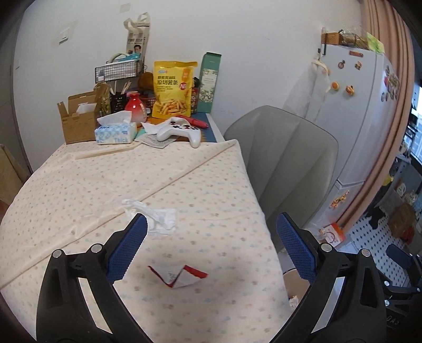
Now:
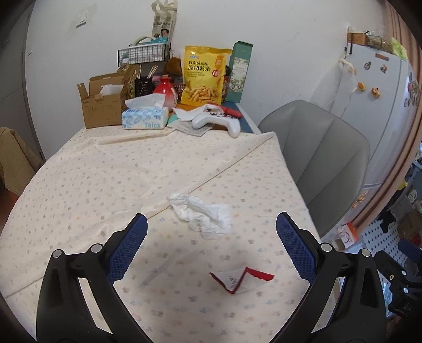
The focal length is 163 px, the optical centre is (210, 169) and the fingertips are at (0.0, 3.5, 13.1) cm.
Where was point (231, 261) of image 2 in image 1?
[172, 259]
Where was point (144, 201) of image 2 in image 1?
[106, 207]
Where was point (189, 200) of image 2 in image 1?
[135, 204]
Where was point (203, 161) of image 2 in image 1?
[159, 171]
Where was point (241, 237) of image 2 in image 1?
[184, 238]
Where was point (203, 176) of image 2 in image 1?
[157, 184]
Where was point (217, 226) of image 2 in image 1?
[162, 228]
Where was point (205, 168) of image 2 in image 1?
[160, 177]
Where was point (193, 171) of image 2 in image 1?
[149, 180]
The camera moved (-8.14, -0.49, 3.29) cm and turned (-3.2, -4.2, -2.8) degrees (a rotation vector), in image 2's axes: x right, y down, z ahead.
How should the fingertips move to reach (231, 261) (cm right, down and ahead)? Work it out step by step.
In image 1: (172, 259)
Lens distortion: too large to triangulate
Estimated depth ≈ 20.8 cm
Right of the camera ≈ 3.0 cm
Down from the camera ≈ 13.4 cm
From the fingertips = (right, down, depth) - fingertips = (3.0, 13.4, 20.8) - (0.0, 3.5, 13.1) = (3.0, 9.9, 7.7) cm
Would closing now pinch that exact spot? no
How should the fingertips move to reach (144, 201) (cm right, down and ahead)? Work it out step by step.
In image 1: (106, 207)
Lens distortion: too large to triangulate
Estimated depth ≈ 25.5 cm
Right of the camera ≈ -11.1 cm
Down from the camera ≈ 5.6 cm
From the fingertips = (right, down, depth) - fingertips = (-11.1, 5.6, 25.5) - (0.0, 3.5, 13.1) = (-11.1, 2.1, 12.4) cm
Would closing now pinch that exact spot? no
